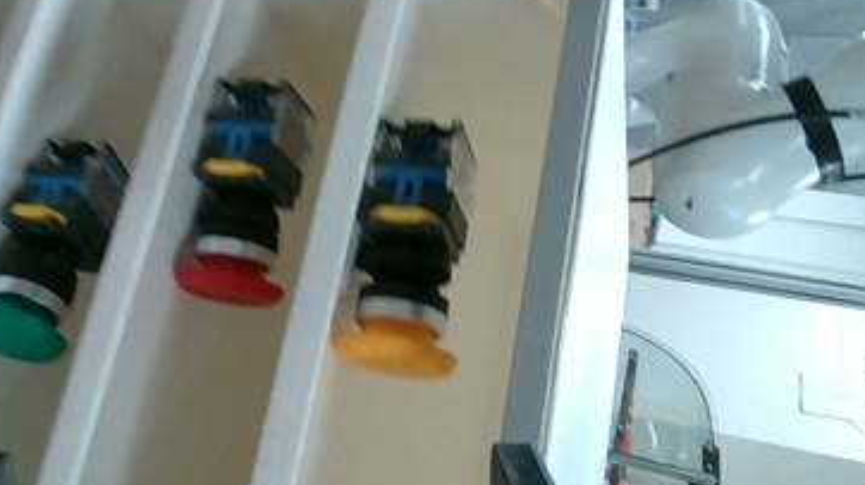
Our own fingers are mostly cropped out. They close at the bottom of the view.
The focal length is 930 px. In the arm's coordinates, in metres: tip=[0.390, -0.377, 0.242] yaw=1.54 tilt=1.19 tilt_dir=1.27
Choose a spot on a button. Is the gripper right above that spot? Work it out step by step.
Button: at (397, 347)
Where the gripper would land: left of the image
Gap right in the image ≈ 0.106 m
Gap up in the image ≈ -0.037 m
Image right, in the arm's axes = (cos(yaw), sin(yaw)) = (cos(1.54), sin(1.54)) = (0.031, 1.000)
Image up, in the arm's axes = (-sin(yaw), cos(yaw)) = (-1.000, 0.031)
Move = gap right × image right + gap up × image up = 0.106 × (0.031, 1.000) + (-0.037) × (-1.000, 0.031) = (0.040, 0.105) m
New position = tip + move = (0.390, -0.377) + (0.040, 0.105) = (0.430, -0.272) m
Length of the move = √(0.040² + 0.105²) = 0.112 m
Lined up (within 0.02 m)? 0.112 ≥ 0.02, so no
